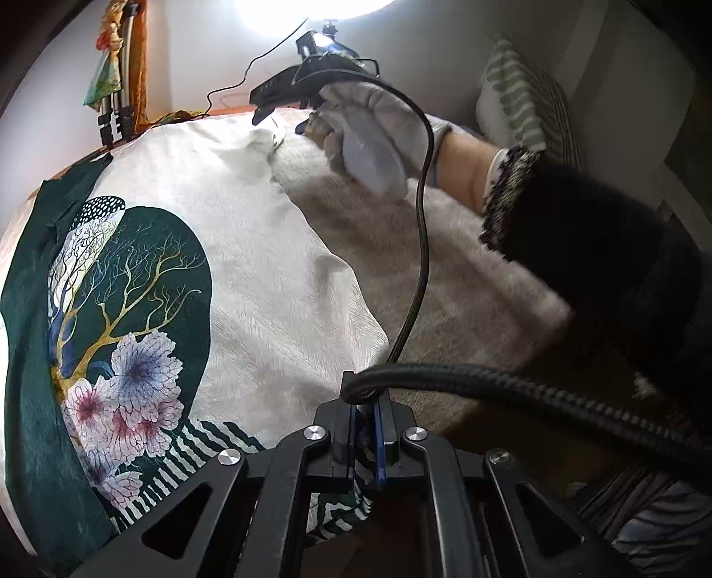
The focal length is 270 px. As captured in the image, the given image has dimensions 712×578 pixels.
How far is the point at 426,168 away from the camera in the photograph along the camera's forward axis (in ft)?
0.71

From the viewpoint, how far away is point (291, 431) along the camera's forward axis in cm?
13.0

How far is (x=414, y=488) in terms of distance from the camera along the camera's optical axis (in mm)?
64

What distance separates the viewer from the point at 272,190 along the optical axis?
0.800 ft

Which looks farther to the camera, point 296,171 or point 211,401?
point 296,171

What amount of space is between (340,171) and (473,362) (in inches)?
8.41

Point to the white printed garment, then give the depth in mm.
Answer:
(276, 285), 183 mm

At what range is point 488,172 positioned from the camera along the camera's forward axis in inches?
7.35

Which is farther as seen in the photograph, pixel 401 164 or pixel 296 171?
pixel 296 171

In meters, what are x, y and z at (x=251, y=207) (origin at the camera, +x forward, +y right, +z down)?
(0.224, -0.098, -0.091)

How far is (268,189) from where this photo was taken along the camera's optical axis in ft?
0.80

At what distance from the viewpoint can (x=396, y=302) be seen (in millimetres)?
195

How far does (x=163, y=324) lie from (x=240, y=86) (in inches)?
21.15

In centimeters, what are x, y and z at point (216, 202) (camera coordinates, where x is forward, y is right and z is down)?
(22.0, -13.5, -9.9)

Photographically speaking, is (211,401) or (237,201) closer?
(211,401)

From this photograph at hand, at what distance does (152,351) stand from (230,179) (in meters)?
0.20

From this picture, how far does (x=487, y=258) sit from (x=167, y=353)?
28.2cm

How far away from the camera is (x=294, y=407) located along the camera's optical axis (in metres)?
0.14
